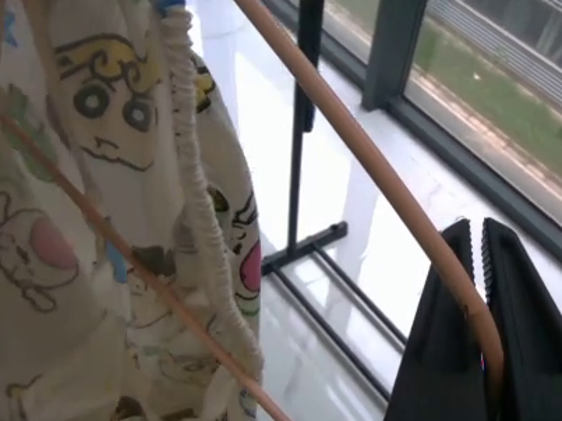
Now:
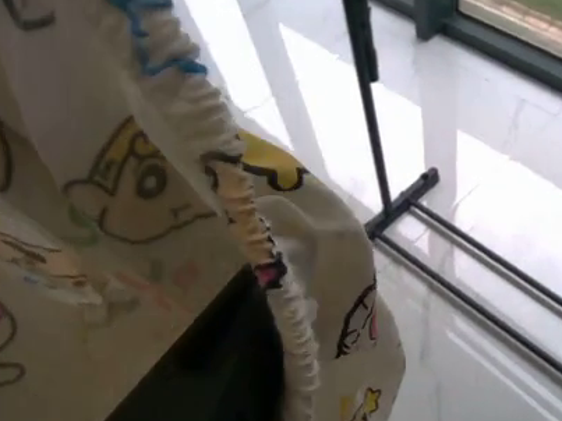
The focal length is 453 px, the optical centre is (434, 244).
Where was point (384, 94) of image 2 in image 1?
[318, 145]
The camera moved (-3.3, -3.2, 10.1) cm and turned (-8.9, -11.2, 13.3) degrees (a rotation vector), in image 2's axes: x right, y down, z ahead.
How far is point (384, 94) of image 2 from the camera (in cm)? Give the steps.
Match in image 1: (318, 145)
Lens distortion: small
Without the rotation = (318, 145) rotated by (8.9, 11.2, -13.3) degrees = (378, 93)
Parallax in x = 378 - 384 = -6 px, too small to triangulate
Depth ≈ 151.4 cm
